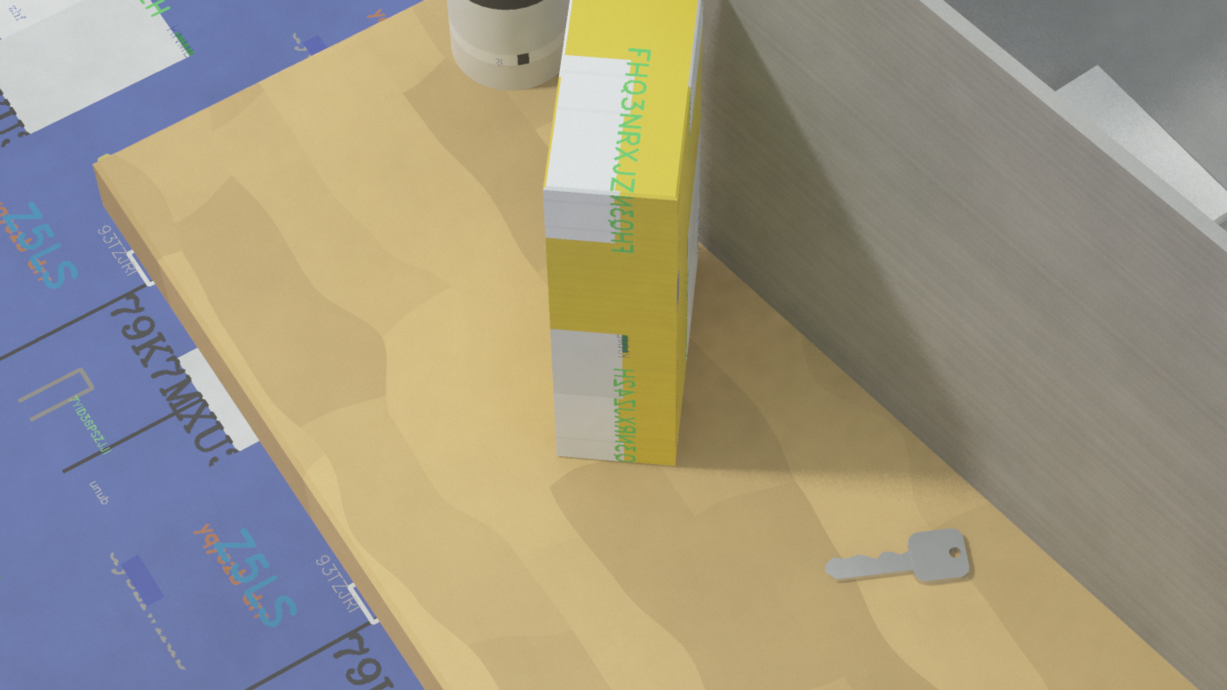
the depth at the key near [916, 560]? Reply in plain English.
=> The key near [916, 560] sits 107.3 cm from the camera.
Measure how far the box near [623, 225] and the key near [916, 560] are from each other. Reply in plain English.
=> The box near [623, 225] and the key near [916, 560] are 17.4 cm apart.
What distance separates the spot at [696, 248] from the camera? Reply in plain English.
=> The z-distance from the camera to the spot at [696, 248] is 112.1 cm.
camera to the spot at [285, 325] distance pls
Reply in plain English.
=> The distance from the camera to the spot at [285, 325] comes out to 112.9 cm.
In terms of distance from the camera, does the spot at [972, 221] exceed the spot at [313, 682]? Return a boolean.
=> false
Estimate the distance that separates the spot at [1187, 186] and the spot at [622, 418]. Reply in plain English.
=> From the spot at [1187, 186] to the spot at [622, 418] it is 22.6 cm.
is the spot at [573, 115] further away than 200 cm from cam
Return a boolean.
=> false
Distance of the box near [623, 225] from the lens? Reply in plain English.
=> The depth at the box near [623, 225] is 97.7 cm.
